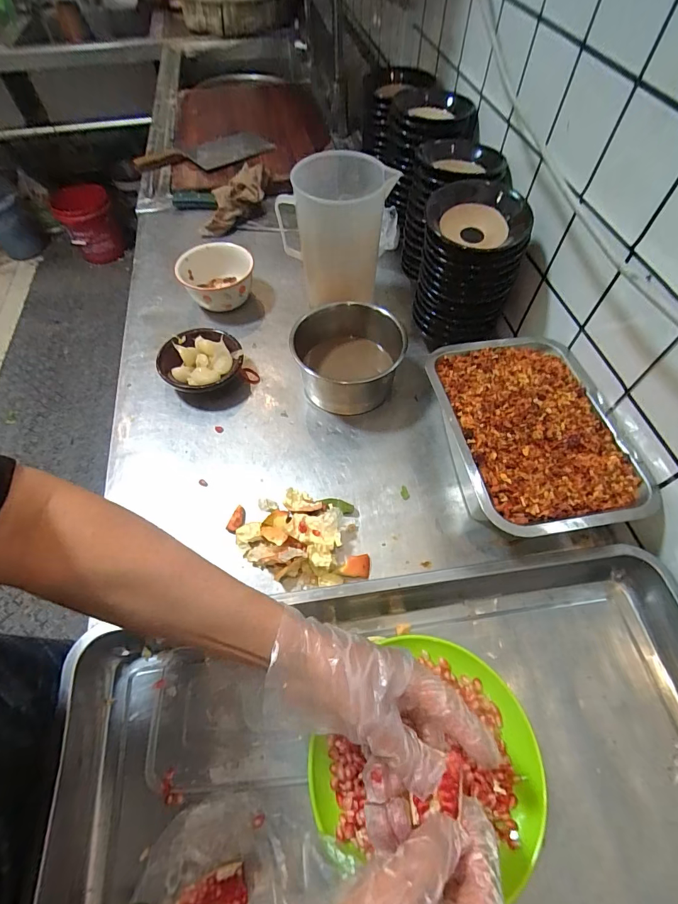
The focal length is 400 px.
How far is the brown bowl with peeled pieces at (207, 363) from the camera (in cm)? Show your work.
Opposite edges: (155, 360), (243, 360)
Physical size ≈ 13.1 cm
Size in pixels = 243 − 155 = 88 px
Distance = focal length × physical size / size in pixels = 400 × 13.1 / 88 = 59.5 cm
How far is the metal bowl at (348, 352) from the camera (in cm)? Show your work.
Opposite edges: (288, 344), (407, 344)
Physical size ≈ 17.3 cm
Size in pixels = 407 − 288 = 119 px
Distance = focal length × physical size / size in pixels = 400 × 17.3 / 119 = 58.2 cm
